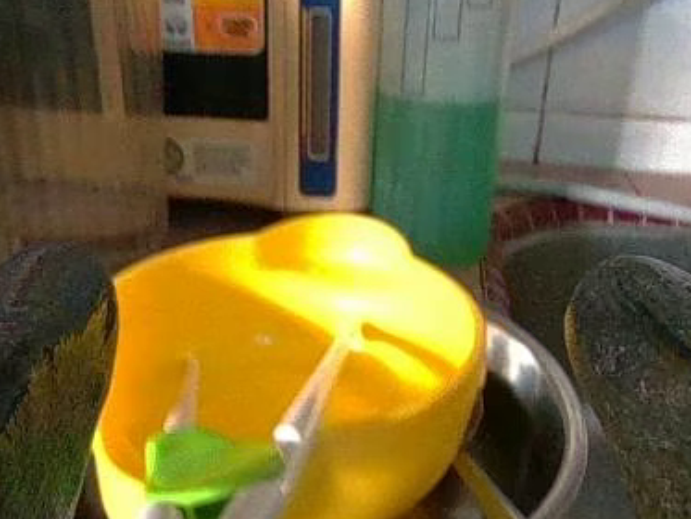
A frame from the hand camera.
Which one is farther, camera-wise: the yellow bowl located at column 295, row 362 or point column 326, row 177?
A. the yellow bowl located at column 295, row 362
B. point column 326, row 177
B
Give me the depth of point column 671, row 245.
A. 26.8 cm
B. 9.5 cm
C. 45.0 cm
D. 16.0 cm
C
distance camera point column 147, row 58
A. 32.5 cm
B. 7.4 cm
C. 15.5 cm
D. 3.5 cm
A
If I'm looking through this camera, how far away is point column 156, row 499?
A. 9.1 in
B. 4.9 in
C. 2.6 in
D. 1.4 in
B
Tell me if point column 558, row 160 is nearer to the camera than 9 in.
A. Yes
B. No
B
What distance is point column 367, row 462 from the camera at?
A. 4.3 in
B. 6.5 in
B
